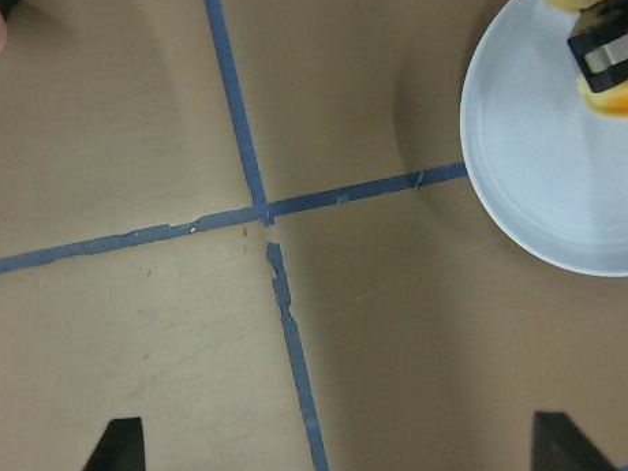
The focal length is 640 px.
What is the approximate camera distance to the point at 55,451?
46.0cm

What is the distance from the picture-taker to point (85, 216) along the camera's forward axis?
418 mm

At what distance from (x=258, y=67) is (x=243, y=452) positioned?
0.270 meters

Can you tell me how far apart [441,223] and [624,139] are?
128 millimetres

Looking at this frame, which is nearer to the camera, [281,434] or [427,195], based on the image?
[427,195]

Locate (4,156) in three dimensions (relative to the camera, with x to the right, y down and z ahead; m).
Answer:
(-0.201, -0.051, 0.405)

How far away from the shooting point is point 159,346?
443 mm

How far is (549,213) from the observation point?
42.7cm

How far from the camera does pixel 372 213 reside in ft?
1.393

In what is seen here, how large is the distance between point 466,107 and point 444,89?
2.4 cm

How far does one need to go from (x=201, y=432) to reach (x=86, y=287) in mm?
131

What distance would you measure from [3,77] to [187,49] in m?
0.118

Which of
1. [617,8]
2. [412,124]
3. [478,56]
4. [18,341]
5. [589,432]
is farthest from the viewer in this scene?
[589,432]

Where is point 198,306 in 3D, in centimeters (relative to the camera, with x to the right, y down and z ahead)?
(-7.9, 4.8, 43.6)

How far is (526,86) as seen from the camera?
0.405m

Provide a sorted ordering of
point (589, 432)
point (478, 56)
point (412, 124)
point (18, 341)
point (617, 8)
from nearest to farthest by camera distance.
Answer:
point (617, 8)
point (478, 56)
point (412, 124)
point (18, 341)
point (589, 432)

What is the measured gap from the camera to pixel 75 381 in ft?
1.467

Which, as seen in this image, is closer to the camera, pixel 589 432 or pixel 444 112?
pixel 444 112

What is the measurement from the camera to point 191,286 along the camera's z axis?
0.433 metres

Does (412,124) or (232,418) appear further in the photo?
(232,418)

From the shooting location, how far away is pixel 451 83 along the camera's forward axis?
0.405 m

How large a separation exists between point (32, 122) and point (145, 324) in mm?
153

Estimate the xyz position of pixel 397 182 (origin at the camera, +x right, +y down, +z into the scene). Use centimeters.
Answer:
(5.5, -3.5, 42.0)
